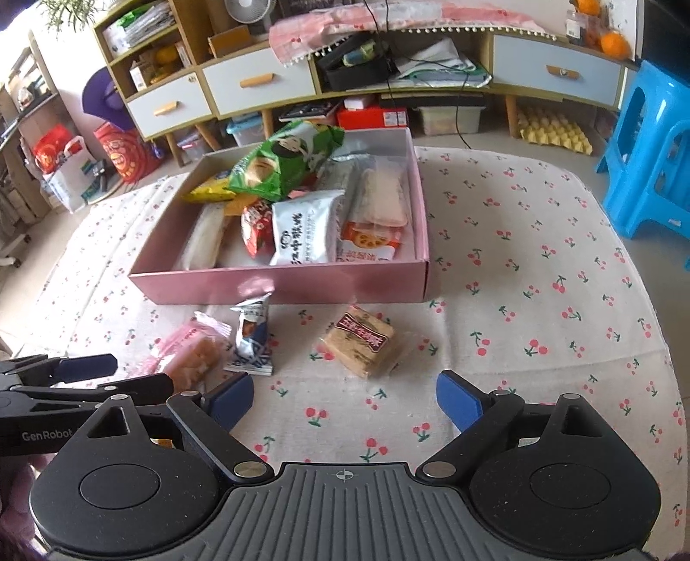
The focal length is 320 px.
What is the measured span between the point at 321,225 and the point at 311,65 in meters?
0.840

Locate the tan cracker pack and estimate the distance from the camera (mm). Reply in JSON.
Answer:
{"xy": [360, 339], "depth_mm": 198}

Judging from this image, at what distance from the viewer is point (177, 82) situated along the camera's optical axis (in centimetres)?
81.1

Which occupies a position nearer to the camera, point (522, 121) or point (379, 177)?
point (379, 177)

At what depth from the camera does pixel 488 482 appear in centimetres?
5.0

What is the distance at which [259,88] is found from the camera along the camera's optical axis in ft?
2.788

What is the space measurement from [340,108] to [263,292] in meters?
0.929

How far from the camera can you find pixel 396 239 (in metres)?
0.253

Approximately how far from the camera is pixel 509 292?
8.68 inches

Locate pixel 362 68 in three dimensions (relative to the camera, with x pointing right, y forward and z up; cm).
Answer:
(4.7, 75.6, 65.7)

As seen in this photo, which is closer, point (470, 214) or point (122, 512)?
point (122, 512)

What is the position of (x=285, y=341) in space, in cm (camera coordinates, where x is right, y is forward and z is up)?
(-4.4, 22.8, -3.2)

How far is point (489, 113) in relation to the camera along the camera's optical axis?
936 mm

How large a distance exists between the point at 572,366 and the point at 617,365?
0.139ft

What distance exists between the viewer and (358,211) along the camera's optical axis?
0.270 m

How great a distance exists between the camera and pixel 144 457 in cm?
5.3

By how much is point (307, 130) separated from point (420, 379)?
22.5cm

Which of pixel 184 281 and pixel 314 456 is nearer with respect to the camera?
pixel 314 456
